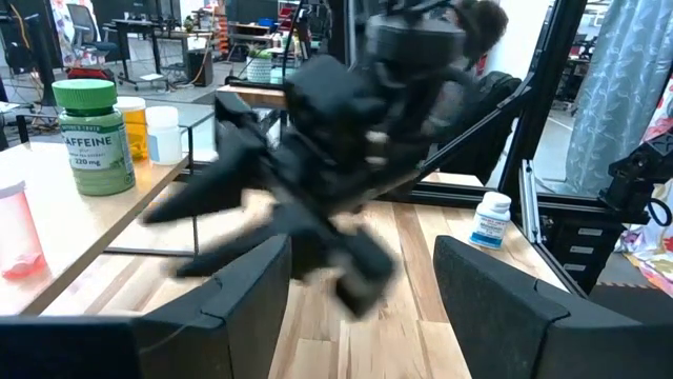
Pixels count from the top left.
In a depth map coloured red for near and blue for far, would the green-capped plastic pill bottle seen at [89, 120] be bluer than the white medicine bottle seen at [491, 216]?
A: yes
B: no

B

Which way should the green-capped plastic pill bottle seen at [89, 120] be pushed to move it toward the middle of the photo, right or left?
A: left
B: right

B

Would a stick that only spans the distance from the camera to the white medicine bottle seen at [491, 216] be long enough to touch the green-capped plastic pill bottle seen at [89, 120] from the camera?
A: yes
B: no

A

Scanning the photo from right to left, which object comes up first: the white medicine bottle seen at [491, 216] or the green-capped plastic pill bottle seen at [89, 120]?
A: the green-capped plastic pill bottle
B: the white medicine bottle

B

